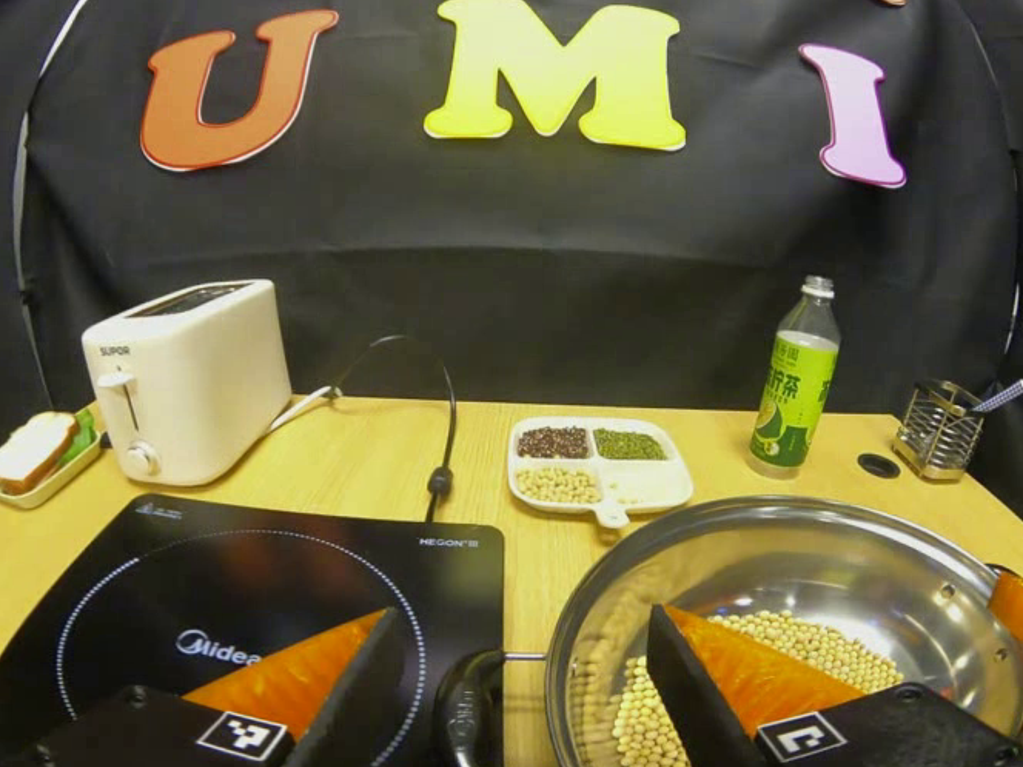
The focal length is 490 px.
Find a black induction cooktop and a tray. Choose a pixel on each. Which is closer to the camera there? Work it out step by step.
Black induction cooktop: pixel (204, 582), depth ~ 19.9 cm
Tray: pixel (647, 485), depth ~ 35.5 cm
Comparison: 19.9 < 35.5
Answer: black induction cooktop
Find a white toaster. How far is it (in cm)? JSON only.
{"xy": [182, 355], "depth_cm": 29.6}
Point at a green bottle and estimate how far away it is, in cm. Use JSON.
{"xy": [806, 336], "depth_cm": 33.8}
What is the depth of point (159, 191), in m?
0.467
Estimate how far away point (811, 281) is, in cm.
33.8
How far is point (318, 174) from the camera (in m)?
0.507
